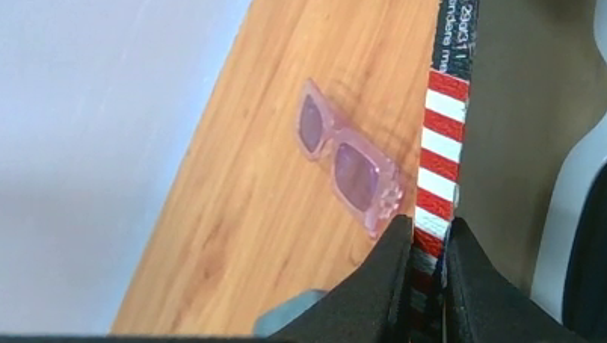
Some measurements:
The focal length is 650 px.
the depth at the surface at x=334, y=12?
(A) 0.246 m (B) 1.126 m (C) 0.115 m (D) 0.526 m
(D)

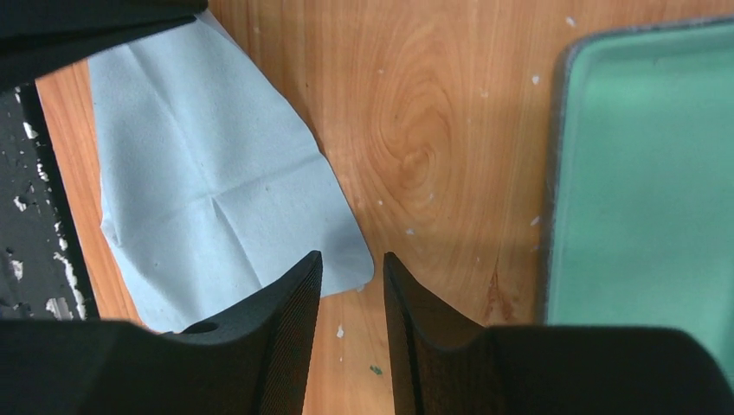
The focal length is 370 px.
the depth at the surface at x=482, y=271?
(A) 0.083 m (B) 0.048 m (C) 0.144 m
(C)

